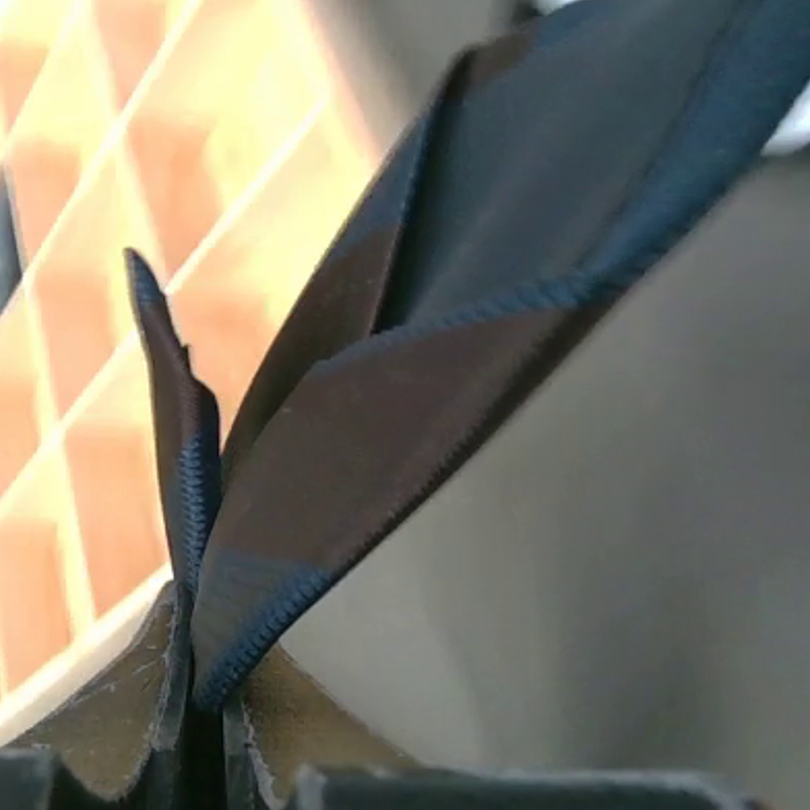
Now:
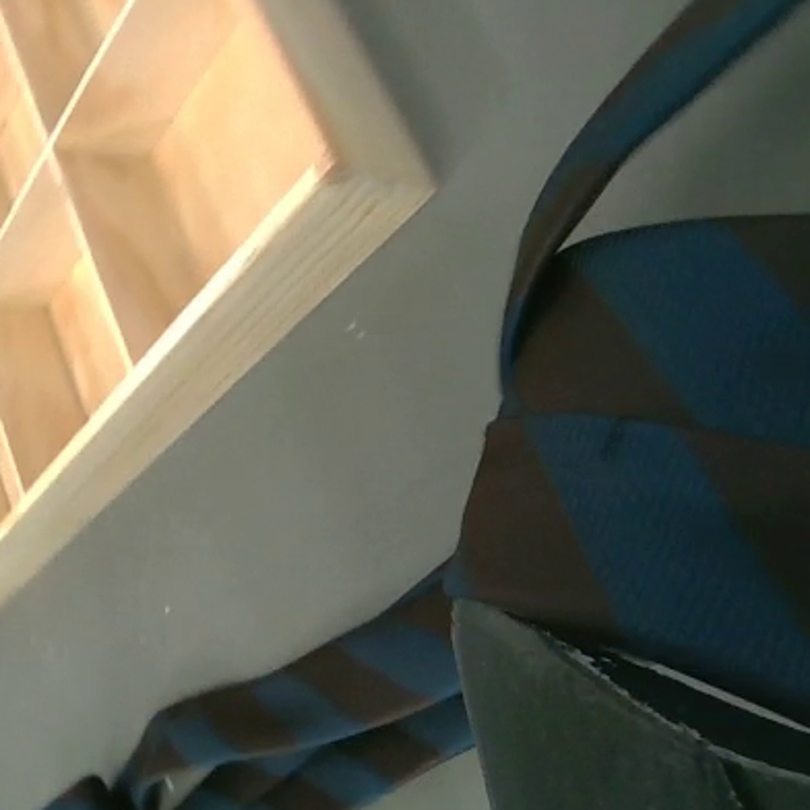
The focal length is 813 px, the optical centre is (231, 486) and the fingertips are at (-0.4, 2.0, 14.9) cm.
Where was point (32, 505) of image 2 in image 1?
[105, 637]
